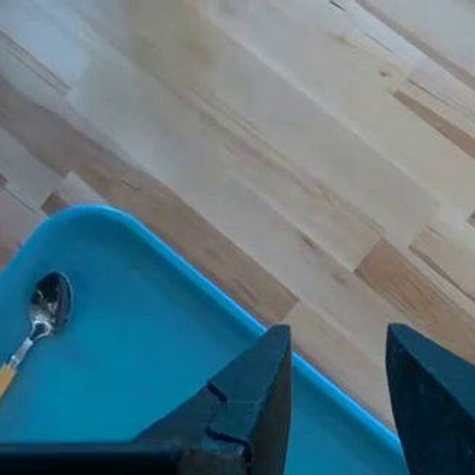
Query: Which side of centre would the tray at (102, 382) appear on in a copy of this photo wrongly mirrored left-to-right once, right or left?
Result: right
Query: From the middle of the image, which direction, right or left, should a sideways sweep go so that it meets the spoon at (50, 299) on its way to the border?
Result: left
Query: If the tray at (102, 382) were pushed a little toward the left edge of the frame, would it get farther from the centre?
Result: yes
